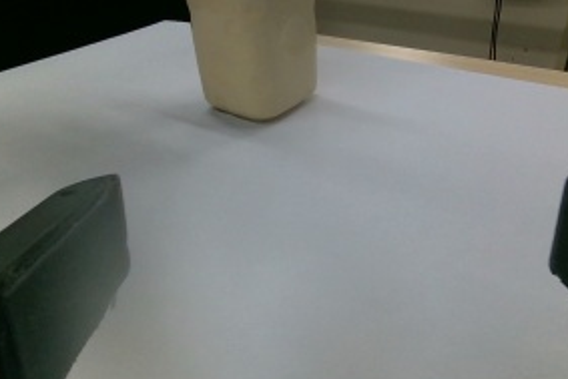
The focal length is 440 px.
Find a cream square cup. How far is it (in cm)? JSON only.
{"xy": [253, 23], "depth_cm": 30.9}
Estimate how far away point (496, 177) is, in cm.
27.2
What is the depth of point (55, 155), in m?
0.333
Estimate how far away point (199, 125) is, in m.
0.362
